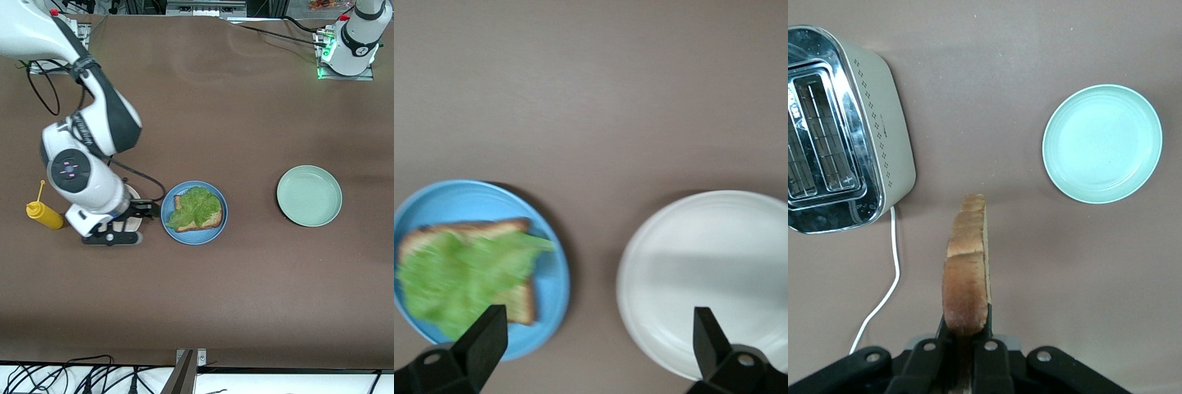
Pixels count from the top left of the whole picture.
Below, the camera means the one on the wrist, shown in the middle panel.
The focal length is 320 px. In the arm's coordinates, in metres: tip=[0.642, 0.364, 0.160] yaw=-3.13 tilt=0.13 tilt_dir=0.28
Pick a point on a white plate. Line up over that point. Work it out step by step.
White plate: pixel (728, 283)
Going straight down, the gripper lands at: (631, 233)
Offset right in the image ~ 0.096 m
Offset up in the image ~ -0.048 m
Image right, in the arm's axes = (cos(yaw), sin(yaw)) = (cos(-3.13), sin(-3.13)) = (-1.000, -0.012)
Image up, in the arm's axes = (-sin(yaw), cos(yaw)) = (0.012, -1.000)
Move = offset right * image right + offset up * image up = 0.096 * (-1.000, -0.012) + (-0.048) * (0.012, -1.000) = (-0.097, 0.047) m
Goal = tip + move = (0.642, 0.364) + (-0.097, 0.047) = (0.545, 0.411) m
Length of the move = sqrt((-0.097)**2 + 0.047**2) = 0.108 m
Lined up already (within 0.02 m)? 0.108 >= 0.02, so no
